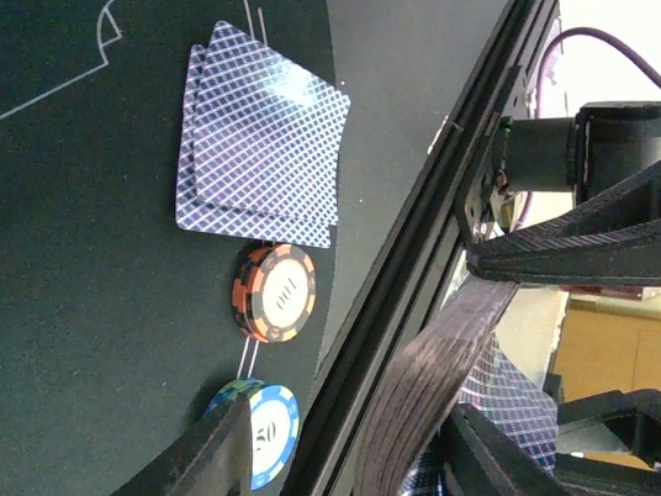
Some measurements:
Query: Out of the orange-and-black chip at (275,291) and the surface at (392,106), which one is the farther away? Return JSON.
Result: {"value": "surface at (392,106)"}
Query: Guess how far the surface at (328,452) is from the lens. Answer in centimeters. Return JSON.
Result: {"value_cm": 26}
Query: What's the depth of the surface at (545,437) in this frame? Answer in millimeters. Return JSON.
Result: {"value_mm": 123}
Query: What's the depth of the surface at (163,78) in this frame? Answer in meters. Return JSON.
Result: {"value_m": 0.16}
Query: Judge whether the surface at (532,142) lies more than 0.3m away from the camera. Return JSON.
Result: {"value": true}
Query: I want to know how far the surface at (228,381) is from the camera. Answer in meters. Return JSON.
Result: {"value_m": 0.19}
